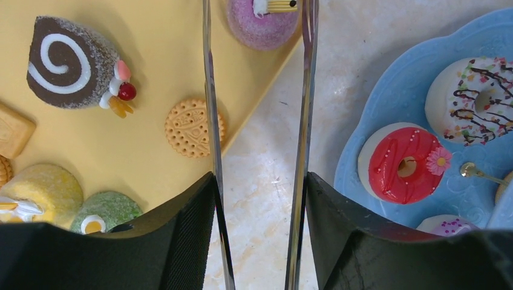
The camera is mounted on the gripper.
<question>Tapping the white donut at (469,101) on its right side as the camera sees it: will that move the white donut at (469,101) away from the orange biscuit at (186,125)? Answer in JSON.</question>
<answer>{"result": "no"}</answer>
<question>With a gradient filter shading the upper part of the frame, which of the chocolate-swirl cupcake or the orange biscuit receives heavier shading? Answer in JSON.</question>
<answer>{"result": "the chocolate-swirl cupcake"}</answer>
<question>In 'from the camera, the chocolate-swirl cupcake is on the ___ of the pink donut at (264,32)', which option is incorrect, right or left? Answer in JSON.</question>
<answer>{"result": "right"}</answer>
<question>If the robot must leave behind whichever item appears nearer the bottom of the photo, which of the orange biscuit or the pink donut at (264,32) does it take? Answer in JSON.</question>
<answer>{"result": "the pink donut"}</answer>
<question>If someone named the wrong side of the pink donut at (264,32) for the chocolate-swirl cupcake from the camera's view, which side would a correction say: left or right? Answer in JSON.</question>
<answer>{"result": "left"}</answer>
